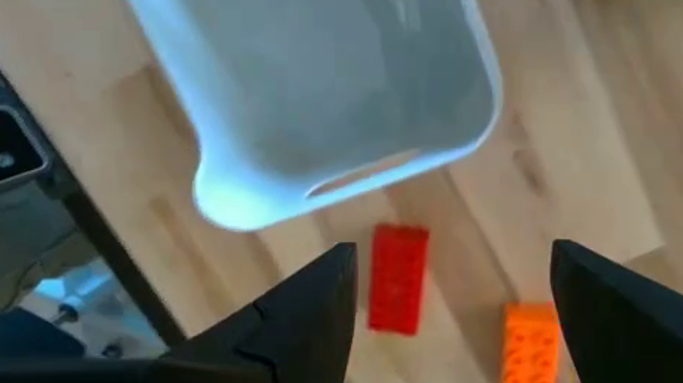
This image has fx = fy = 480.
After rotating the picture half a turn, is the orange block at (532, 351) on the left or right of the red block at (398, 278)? left
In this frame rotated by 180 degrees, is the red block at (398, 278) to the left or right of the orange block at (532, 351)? right
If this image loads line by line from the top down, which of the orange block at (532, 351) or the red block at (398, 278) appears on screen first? the red block
